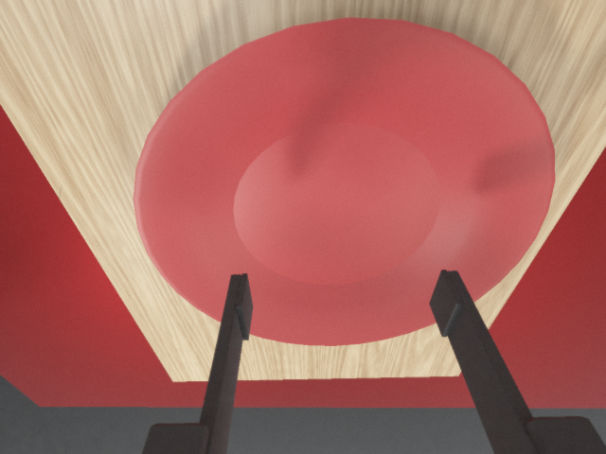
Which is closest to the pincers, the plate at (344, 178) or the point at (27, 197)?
plate at (344, 178)

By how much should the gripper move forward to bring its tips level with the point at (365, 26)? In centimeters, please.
2.5

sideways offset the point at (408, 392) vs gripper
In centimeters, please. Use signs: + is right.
+9.2

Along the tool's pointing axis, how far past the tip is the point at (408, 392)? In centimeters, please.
6.0

